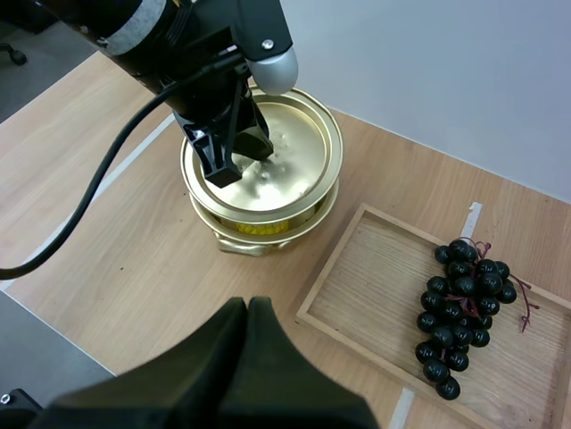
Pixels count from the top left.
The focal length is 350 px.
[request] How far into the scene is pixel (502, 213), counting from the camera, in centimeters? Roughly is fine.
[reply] Maybe 44 cm.
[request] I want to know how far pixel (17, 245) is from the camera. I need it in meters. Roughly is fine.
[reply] The depth is 0.43 m.
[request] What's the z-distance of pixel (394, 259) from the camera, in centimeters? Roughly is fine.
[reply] It's roughly 40 cm from the lens.
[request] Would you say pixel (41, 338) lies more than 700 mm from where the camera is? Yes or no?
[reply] Yes
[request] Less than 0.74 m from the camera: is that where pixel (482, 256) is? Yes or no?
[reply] Yes
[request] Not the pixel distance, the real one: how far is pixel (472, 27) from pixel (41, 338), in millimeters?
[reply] approx 1320 mm
